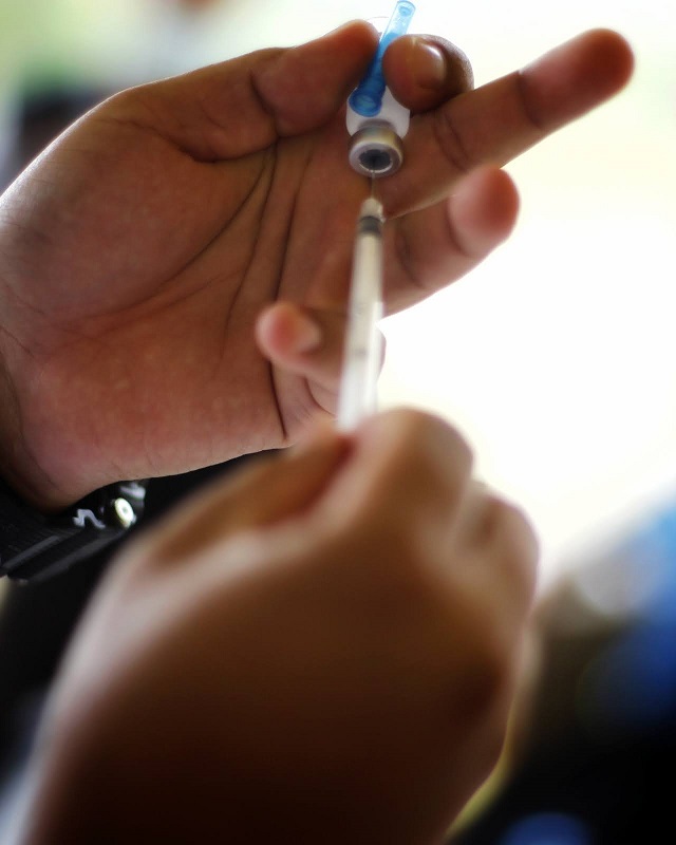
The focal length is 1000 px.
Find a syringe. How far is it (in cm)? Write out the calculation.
Position in the image: (362, 321)
Edge pixels: (354, 427), (373, 196)
Apparent size = √((373 - 354)² + (427 - 196)²) = 232 px
Physical size ≈ 6.2 cm
Distance from the camera = focal length · physical size / apparent size = 1000 · 6.2 / 232 = 26.7 cm
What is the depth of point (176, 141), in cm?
36.1
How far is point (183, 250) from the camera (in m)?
0.370
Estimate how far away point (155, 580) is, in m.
0.191
